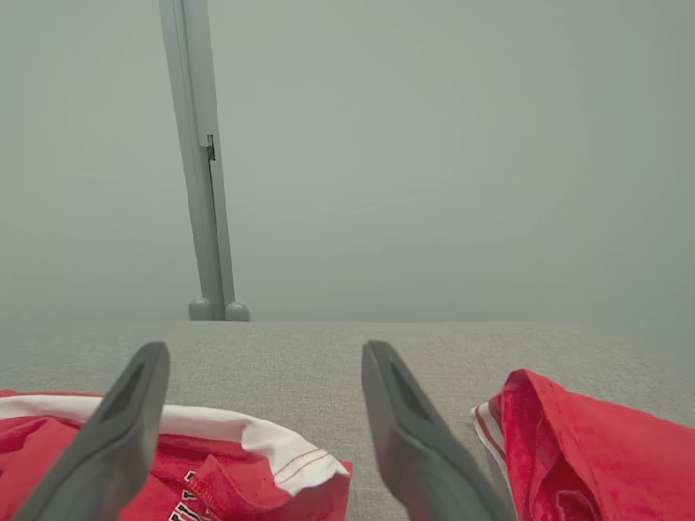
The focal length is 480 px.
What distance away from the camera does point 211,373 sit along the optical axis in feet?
1.215

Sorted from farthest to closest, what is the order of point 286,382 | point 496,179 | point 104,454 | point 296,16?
point 496,179 → point 296,16 → point 286,382 → point 104,454

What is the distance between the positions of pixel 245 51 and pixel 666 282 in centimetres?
67.6

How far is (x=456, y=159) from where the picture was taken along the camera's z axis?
0.696 metres

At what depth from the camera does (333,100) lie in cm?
66.0

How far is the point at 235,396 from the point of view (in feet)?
1.114

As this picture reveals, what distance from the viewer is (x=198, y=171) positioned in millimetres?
704

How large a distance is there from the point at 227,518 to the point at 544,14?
654 millimetres

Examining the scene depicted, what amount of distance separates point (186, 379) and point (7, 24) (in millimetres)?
592

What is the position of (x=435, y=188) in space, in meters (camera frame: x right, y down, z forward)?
(0.116, -0.097, 0.711)

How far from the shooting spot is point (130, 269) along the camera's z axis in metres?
0.757

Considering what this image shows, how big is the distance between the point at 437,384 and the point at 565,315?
489 millimetres

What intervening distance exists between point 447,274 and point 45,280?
0.669 m

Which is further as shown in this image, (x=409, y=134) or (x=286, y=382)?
(x=409, y=134)

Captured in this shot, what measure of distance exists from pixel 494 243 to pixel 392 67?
284mm

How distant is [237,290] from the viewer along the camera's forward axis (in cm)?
76.8

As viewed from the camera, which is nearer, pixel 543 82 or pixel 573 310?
pixel 543 82

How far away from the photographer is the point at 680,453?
0.860 feet

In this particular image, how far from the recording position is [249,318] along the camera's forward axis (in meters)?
0.783

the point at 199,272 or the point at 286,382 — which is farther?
the point at 199,272

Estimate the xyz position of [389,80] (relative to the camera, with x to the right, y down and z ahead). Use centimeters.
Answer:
(4.7, -22.8, 65.5)

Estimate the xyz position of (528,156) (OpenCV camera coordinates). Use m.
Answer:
(0.230, -0.135, 0.697)

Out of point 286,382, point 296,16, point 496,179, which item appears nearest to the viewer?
point 286,382
